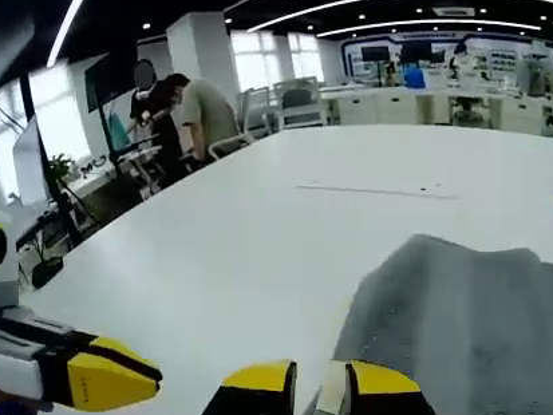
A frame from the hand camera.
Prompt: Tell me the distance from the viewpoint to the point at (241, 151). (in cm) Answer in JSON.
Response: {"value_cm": 101.6}

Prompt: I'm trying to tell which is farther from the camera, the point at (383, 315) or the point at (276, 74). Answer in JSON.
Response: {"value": "point at (276, 74)"}

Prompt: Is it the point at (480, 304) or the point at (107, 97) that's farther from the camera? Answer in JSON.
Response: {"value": "point at (107, 97)"}

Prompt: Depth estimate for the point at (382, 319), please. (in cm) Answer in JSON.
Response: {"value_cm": 20.1}

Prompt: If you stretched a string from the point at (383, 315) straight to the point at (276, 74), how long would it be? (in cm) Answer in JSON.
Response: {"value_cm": 638.1}

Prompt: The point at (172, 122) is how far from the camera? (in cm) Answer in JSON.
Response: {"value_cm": 218.4}

